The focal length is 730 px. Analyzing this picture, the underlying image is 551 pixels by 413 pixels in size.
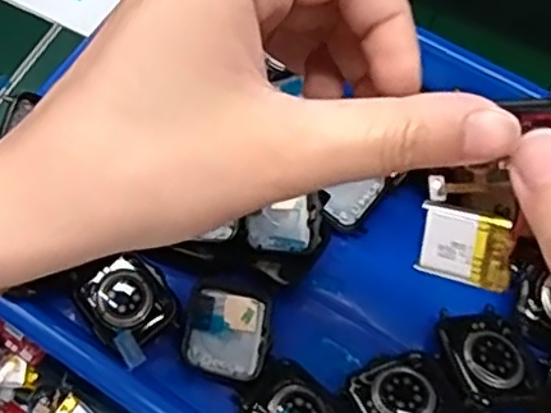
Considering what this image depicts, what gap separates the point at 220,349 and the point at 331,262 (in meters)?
0.07

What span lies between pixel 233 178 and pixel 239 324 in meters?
0.18

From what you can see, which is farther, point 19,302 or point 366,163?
point 19,302

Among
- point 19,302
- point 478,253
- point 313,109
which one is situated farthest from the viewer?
point 19,302

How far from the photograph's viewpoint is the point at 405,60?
187mm

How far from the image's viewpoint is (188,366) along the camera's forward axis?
32.3 centimetres

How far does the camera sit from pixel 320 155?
167 mm

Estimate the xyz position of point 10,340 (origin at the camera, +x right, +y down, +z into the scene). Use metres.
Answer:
(-0.116, 0.059, 0.310)

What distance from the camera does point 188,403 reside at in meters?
0.32

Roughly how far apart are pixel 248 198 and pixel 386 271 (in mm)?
210

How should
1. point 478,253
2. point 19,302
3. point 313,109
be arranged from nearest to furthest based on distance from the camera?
point 313,109
point 478,253
point 19,302

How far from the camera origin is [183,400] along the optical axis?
321 mm

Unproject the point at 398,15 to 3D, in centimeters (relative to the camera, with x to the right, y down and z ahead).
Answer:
(3.0, -4.7, 18.3)

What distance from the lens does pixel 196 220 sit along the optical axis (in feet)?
0.55

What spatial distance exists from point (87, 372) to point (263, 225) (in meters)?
0.10

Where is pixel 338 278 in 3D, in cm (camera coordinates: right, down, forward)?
(2.8, 3.3, 35.7)

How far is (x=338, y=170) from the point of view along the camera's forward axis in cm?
17.1

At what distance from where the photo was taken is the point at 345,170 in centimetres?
17.1

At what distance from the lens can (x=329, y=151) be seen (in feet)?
0.55

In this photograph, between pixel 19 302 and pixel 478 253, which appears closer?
pixel 478 253

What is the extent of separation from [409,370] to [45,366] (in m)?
0.16

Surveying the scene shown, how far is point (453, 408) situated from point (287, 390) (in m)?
0.07
